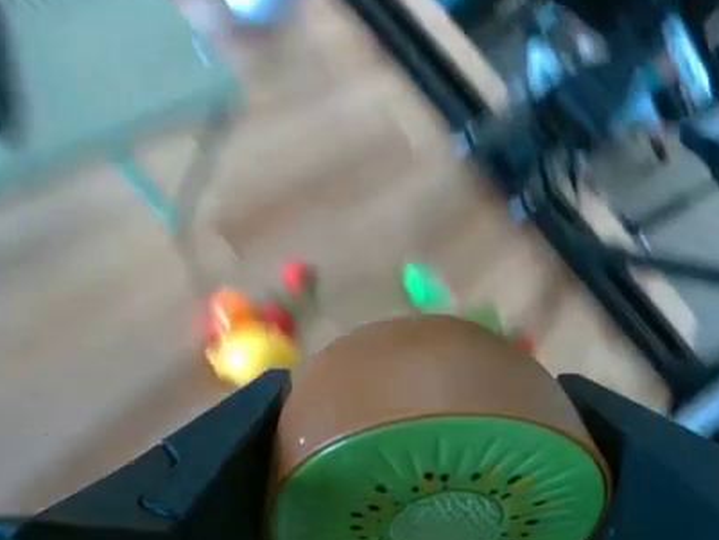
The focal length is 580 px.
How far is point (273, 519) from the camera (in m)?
0.078
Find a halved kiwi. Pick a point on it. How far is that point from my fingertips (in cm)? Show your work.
Where the fingertips would meet: pixel (421, 405), depth ≈ 11.0 cm
Halved kiwi: pixel (441, 481), depth ≈ 7.7 cm
Forward = object depth - fingertip depth = 7.7 - 11.0 = -3.3 cm
Right of the fingertips ≈ 0.0 cm
Down from the fingertips ≈ 0.4 cm
Total distance = sqrt(forward^2 + right^2 + down^2) = sqrt((-3.3)^2 + 0.0^2 + 0.4^2) = 3.3 cm
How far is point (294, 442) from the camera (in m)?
0.077
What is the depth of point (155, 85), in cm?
30.8
